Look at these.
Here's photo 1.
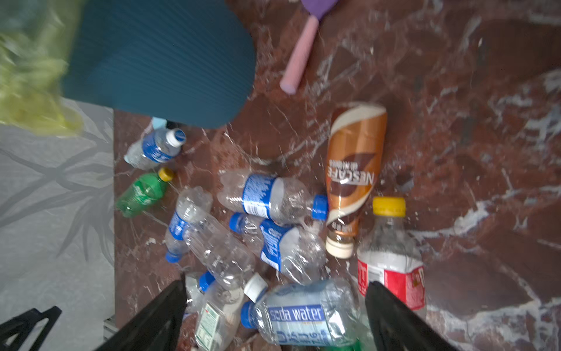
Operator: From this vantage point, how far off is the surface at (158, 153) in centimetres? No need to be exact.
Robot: 41 cm
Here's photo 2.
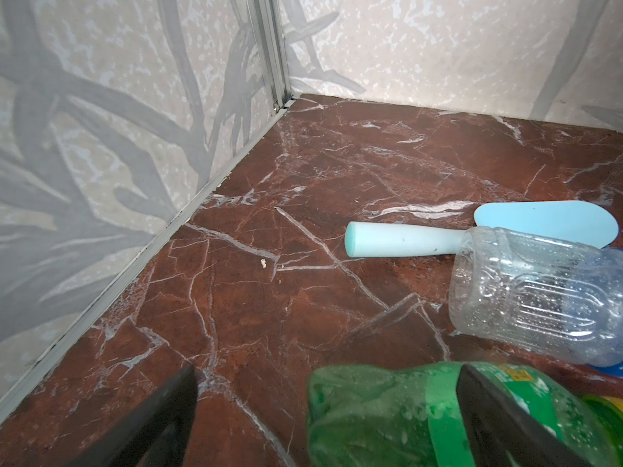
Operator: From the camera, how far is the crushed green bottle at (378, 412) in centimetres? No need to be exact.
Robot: 10 cm
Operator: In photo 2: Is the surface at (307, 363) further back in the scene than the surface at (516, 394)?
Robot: yes
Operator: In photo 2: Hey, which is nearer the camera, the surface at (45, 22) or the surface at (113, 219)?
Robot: the surface at (45, 22)
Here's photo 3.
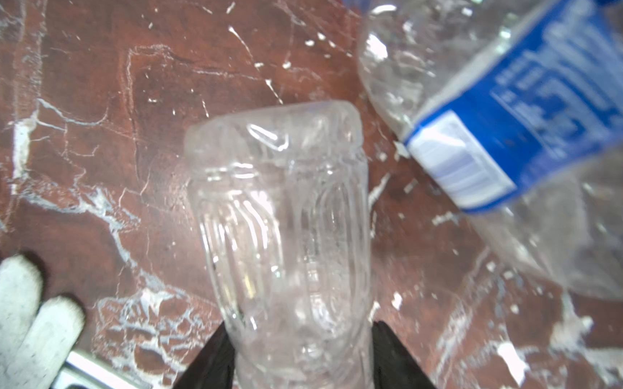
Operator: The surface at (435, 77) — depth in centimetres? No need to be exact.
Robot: 9 cm
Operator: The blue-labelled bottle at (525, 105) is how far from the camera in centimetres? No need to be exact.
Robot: 8 cm
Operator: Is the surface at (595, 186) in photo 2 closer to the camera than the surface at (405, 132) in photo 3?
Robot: no
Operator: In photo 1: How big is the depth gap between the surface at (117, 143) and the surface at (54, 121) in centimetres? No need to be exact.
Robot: 44 cm
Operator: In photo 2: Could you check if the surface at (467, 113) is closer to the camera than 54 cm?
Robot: yes
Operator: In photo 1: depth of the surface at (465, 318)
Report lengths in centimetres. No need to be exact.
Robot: 20 cm
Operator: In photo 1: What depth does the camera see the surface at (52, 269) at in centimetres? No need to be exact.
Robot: 55 cm
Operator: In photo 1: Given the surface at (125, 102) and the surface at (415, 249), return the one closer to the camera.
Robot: the surface at (415, 249)
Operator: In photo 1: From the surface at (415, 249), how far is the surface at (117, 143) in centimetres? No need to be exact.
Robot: 79 cm
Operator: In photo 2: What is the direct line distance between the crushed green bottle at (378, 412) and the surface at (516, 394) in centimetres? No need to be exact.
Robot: 6 cm
